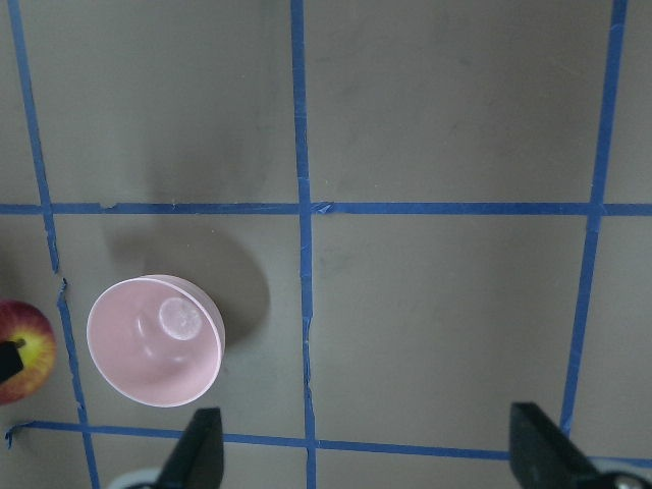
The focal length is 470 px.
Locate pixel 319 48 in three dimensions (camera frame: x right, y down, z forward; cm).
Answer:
(-0.6, -15.5, 37.1)

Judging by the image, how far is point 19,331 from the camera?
0.35 metres

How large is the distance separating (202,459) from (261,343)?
33.0 centimetres

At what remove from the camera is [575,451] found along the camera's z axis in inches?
4.53

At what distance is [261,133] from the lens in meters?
0.40

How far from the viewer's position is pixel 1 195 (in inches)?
17.37

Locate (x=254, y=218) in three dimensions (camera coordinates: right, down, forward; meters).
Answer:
(-0.064, -0.024, 0.416)

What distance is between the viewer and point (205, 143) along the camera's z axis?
403 millimetres

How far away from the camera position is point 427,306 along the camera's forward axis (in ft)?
1.36

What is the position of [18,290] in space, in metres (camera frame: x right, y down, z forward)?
(-0.306, 0.044, 0.468)

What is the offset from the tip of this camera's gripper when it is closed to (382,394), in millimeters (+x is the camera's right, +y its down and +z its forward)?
(40, 82, 285)

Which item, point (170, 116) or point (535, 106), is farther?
point (170, 116)

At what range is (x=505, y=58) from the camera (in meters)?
0.36

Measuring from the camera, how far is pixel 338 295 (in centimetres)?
42.5

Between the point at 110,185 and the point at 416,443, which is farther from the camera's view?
the point at 416,443

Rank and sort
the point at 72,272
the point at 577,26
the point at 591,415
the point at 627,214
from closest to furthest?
the point at 577,26 → the point at 627,214 → the point at 591,415 → the point at 72,272

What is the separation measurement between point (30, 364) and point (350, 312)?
25.7 cm

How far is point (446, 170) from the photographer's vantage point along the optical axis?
38.4 centimetres

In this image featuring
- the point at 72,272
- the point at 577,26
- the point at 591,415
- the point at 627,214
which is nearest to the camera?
the point at 577,26

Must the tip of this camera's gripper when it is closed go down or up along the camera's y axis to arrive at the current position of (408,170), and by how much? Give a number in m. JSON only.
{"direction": "up", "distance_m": 0.120}

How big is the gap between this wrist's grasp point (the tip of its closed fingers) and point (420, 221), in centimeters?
25.8

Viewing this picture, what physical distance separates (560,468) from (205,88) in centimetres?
36.8

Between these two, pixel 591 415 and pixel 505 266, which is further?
pixel 591 415

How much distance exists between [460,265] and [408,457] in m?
0.20

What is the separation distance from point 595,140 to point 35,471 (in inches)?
25.69

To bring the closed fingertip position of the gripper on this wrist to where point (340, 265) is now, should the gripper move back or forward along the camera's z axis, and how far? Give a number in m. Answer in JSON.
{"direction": "forward", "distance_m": 0.256}

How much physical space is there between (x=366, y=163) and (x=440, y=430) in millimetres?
261
